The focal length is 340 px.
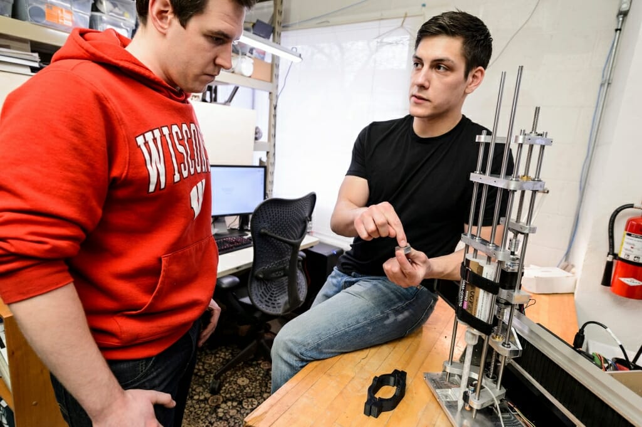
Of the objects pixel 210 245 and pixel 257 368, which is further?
pixel 257 368

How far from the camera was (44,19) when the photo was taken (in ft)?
5.10

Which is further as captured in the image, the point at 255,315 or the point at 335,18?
the point at 335,18

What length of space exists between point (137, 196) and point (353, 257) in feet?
2.84

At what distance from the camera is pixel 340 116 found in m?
2.90

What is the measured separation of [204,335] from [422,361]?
2.20 feet

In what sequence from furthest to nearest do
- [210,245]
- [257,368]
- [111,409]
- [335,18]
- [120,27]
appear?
[335,18] > [257,368] > [120,27] > [210,245] > [111,409]

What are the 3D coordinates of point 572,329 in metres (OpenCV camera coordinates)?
(1.11, 0.51, 1.49)

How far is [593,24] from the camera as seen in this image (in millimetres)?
1902

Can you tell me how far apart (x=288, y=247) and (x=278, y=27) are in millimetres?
2054

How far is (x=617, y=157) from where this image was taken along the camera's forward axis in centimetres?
161

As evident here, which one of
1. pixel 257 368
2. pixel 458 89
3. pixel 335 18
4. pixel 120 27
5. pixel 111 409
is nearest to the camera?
pixel 111 409

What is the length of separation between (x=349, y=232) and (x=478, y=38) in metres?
0.79

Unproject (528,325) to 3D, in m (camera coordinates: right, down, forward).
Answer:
(0.48, 0.26, 0.78)

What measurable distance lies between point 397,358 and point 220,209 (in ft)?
5.84

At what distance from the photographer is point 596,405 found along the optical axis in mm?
593

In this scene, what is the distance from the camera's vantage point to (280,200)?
2006 millimetres

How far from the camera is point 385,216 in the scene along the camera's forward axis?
2.87 ft

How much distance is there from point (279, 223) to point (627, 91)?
6.06ft

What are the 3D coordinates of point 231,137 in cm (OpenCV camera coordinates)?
(-69, -59, 262)

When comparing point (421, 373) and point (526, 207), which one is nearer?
point (421, 373)

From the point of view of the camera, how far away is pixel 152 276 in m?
0.71

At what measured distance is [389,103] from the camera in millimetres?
2650
